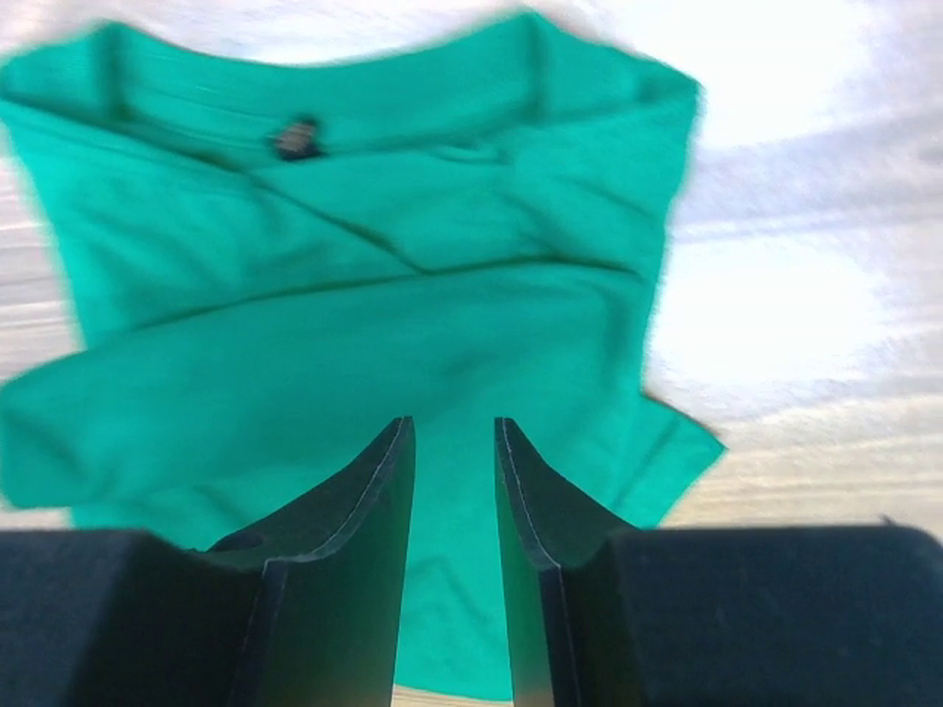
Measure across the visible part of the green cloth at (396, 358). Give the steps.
Actual span ~ 18.2 cm
Edge pixels: (41, 367), (642, 352)
Apparent span = sqrt((642 - 41)**2 + (367 - 352)**2) = 601 px
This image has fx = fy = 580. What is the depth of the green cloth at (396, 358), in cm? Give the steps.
Depth = focal length * actual span / apparent span = 580 * 18.2 / 601 = 17.6 cm
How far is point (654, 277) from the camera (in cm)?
17.4
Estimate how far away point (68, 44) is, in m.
0.17
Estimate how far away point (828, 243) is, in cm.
17.7
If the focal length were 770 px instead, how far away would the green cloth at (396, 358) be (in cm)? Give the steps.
Depth = focal length * actual span / apparent span = 770 * 18.2 / 601 = 23.3 cm
